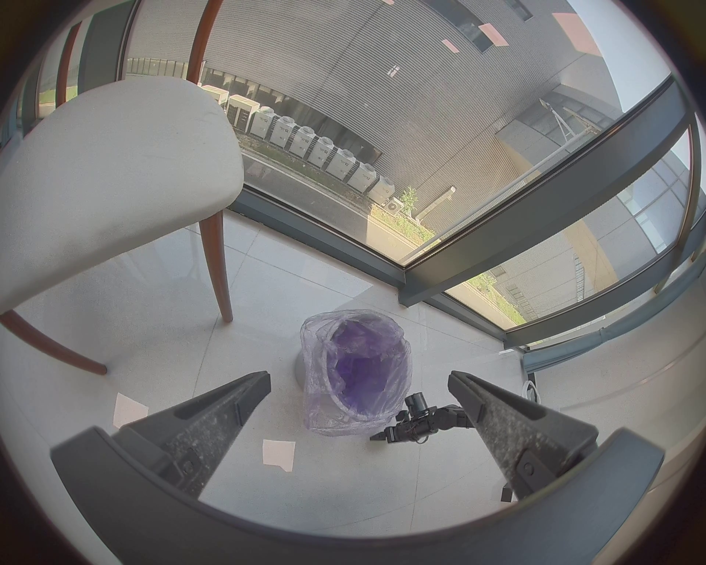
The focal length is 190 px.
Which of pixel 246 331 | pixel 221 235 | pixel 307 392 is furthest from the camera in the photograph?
pixel 246 331

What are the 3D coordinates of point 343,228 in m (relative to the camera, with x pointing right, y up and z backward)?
(-0.034, 0.215, -0.732)

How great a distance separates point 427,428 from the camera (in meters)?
0.373

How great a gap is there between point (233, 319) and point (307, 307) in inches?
8.75

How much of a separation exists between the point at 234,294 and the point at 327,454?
1.739 ft

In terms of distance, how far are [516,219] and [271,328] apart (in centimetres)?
81.5

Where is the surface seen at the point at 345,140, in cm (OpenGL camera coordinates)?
(-2.2, 40.6, -46.7)

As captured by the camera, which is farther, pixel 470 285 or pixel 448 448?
pixel 470 285

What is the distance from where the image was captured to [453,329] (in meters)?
1.037

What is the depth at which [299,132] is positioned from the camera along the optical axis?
1.471 feet

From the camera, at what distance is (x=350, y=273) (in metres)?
0.750

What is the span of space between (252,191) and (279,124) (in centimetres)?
24.7

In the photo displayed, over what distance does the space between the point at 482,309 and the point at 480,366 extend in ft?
1.285

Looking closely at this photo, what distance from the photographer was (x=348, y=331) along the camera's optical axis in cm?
37.3

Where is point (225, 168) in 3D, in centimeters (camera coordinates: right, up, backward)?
(-11.3, 10.2, -13.4)

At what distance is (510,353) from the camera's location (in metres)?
1.558

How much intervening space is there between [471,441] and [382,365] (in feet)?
3.212

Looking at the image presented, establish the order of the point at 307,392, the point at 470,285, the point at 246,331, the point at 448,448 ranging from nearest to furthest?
the point at 307,392 → the point at 246,331 → the point at 448,448 → the point at 470,285

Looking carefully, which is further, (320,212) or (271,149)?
(320,212)

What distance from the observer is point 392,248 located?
2.627ft

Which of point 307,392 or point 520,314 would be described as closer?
point 307,392

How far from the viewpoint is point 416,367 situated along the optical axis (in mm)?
761

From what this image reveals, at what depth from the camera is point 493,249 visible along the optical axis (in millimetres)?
524
